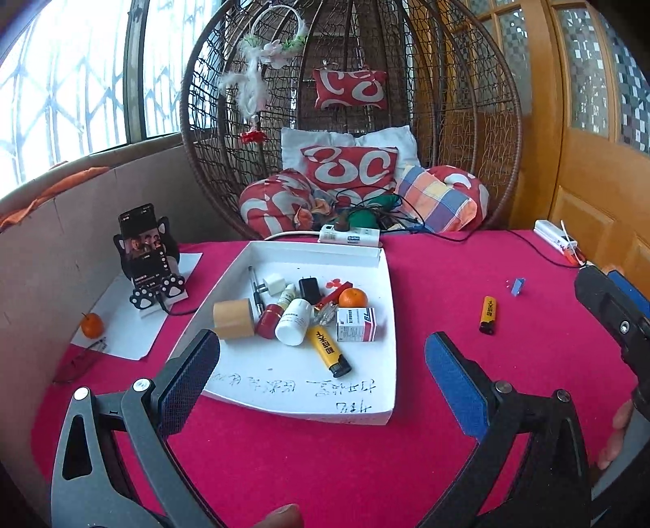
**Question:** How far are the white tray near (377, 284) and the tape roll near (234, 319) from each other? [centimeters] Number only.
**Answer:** 23.9

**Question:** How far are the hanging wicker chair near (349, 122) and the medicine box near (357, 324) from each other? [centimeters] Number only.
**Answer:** 93.1

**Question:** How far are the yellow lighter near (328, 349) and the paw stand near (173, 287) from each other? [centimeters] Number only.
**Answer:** 28.4

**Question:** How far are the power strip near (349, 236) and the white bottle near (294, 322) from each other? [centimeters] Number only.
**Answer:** 26.3

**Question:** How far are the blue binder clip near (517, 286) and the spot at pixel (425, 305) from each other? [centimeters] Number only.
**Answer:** 19.4

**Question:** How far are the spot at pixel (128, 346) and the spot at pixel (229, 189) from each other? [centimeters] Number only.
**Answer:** 48.7

